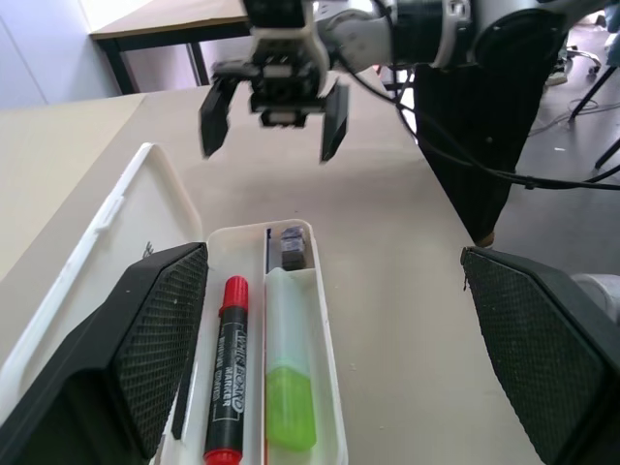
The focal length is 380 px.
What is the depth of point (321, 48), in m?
0.29
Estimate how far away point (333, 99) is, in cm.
29.3
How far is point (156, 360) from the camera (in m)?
0.07
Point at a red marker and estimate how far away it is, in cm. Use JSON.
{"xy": [225, 433], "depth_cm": 19.1}
